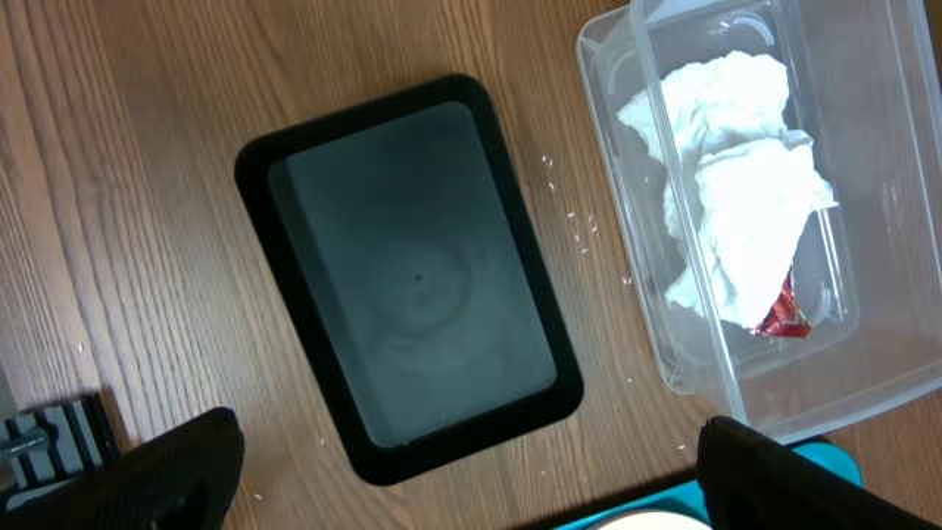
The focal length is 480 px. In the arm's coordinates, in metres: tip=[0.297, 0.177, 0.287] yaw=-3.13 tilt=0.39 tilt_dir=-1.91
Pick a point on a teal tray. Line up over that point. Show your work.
Teal tray: at (679, 499)
Spot straight below the gripper: (419, 274)
Gap right in the picture ≈ 0.234 m
Gap up in the picture ≈ -0.205 m
Picture right, in the arm's axes = (cos(yaw), sin(yaw)) = (cos(-3.13), sin(-3.13)) = (-1.000, -0.012)
Picture up, in the arm's axes = (-sin(yaw), cos(yaw)) = (0.012, -1.000)
Move = gap right · picture right + gap up · picture up = 0.234 · (-1.000, -0.012) + (-0.205) · (0.012, -1.000) = (-0.236, 0.202) m
New position = tip + move = (0.297, 0.177) + (-0.236, 0.202) = (0.061, 0.379) m
Distance to move = √((-0.236)² + 0.202²) = 0.311 m
Lined up before the move (within 0.02 m)? 0.311 ≥ 0.02, so no
